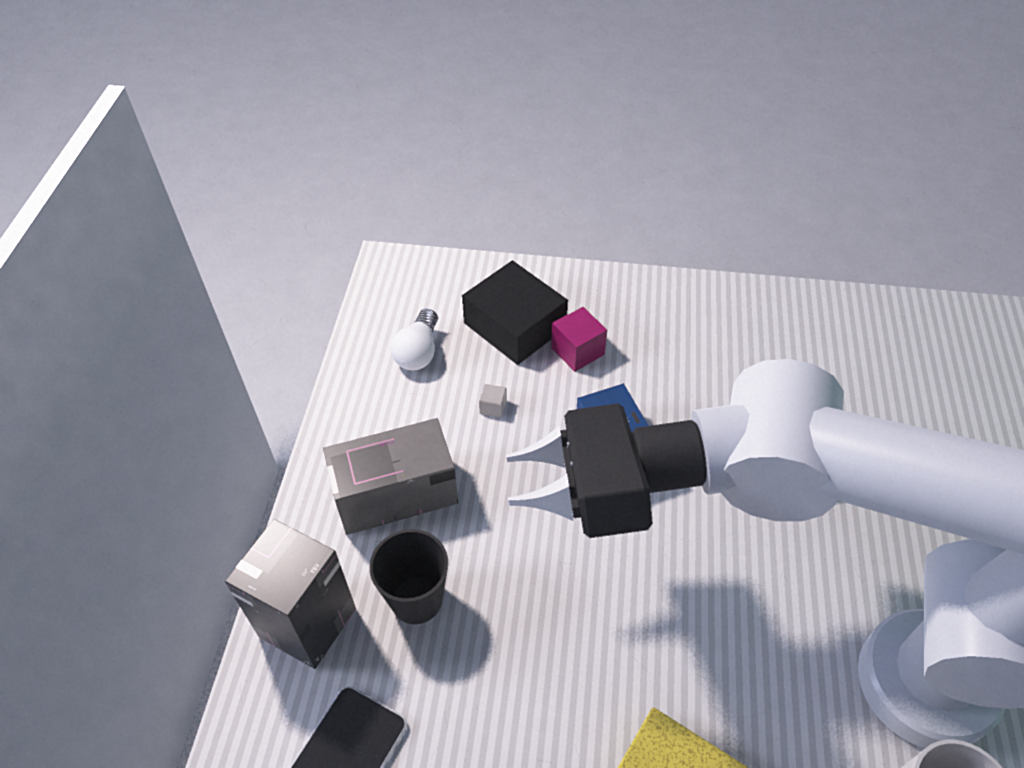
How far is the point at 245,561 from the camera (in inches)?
30.71

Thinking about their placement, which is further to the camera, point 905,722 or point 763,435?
point 905,722

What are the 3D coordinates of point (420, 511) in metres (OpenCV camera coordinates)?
(-0.098, 0.137, 0.948)

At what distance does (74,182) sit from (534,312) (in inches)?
21.43

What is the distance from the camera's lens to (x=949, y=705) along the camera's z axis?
77.7 centimetres

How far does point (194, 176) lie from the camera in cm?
233.2

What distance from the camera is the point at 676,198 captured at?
2.263 m

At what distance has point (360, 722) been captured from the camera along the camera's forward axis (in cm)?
81.1

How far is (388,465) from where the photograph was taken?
2.967ft

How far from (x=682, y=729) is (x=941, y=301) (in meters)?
0.677

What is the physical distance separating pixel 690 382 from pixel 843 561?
0.269 meters

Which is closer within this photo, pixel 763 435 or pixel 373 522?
pixel 763 435

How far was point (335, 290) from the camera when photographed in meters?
2.073

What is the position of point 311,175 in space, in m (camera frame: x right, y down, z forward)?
(-0.530, -0.551, 2.331)

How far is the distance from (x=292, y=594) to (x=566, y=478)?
0.260 m

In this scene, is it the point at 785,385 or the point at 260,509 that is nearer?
the point at 785,385

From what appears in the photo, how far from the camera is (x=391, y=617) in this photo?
0.882 m

